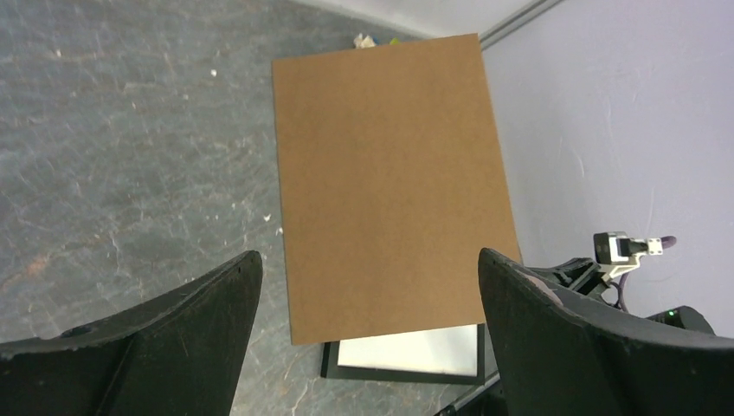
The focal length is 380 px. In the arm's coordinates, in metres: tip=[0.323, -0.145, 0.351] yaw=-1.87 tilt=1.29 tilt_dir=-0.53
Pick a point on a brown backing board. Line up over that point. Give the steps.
Brown backing board: pixel (395, 198)
Spot straight below the gripper: (180, 307)
Offset right in the image ≈ 0.220 m
Offset up in the image ≈ 0.142 m
Image right, in the arm's axes = (cos(yaw), sin(yaw)) = (cos(-1.87), sin(-1.87)) = (-0.295, -0.956)
Image up, in the arm's axes = (-sin(yaw), cos(yaw)) = (0.956, -0.295)
Move = offset right * image right + offset up * image up = 0.220 * (-0.295, -0.956) + 0.142 * (0.956, -0.295) = (0.071, -0.252) m
Goal = tip + move = (0.323, -0.145) + (0.071, -0.252) = (0.394, -0.397) m
Distance to move = sqrt(0.071^2 + (-0.252)^2) = 0.262 m
Lined up to begin with (within 0.02 m)? 0.262 >= 0.02, so no
